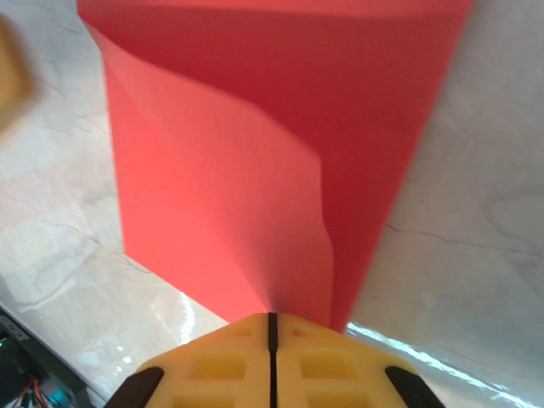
How far into the scene is the spot at (220,173), counting from the camera in centimetres?
=> Approx. 9.0 cm
How far into the scene is the spot at (166,82), counting from the camera in centimetres?
=> Approx. 8.8 cm
How far into the scene is the spot at (77,137), counting from the camera in centimetres?
=> Approx. 12.8 cm
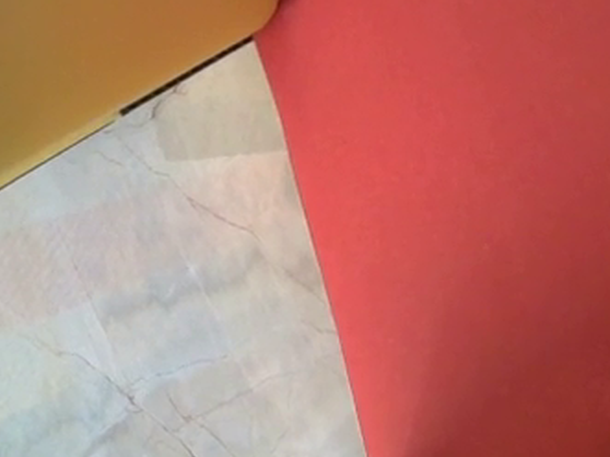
How far into the scene is the spot at (424,292), counting from the camera in centimetres?
=> Approx. 7.7 cm
How far into the scene is the spot at (159,35), counting from the camera in centimetres?
=> Approx. 6.8 cm
How far into the scene is the spot at (144,380), counting from the camera in centimetres?
=> Approx. 14.8 cm
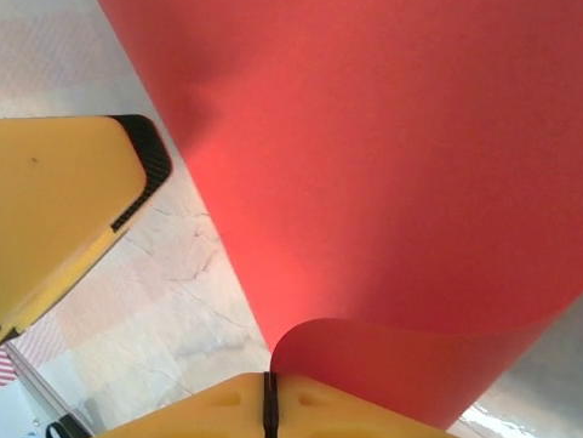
How far into the scene is the spot at (296,299), counting from the camera in centimetres?
=> Approx. 12.1 cm
How far into the scene is the spot at (198,17), counting from the camera in centimetres?
=> Approx. 10.7 cm
How far into the scene is the spot at (331,262), counting from the camera in centimetres?
=> Approx. 10.7 cm
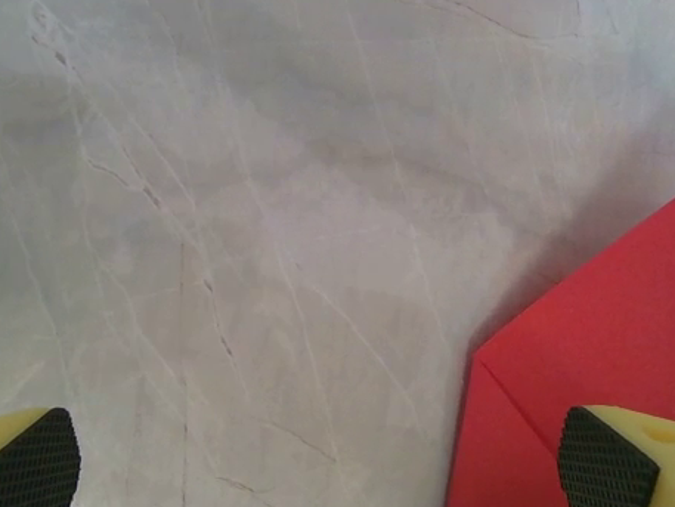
How far into the scene is the spot at (208,320), counting from the camera in centimetres?
=> Approx. 13.3 cm
How far into the scene is the spot at (19,299), counting from the camera in centimetres?
=> Approx. 11.2 cm
How far into the scene is the spot at (76,460), counting from the camera in centimetres?
=> Approx. 9.4 cm
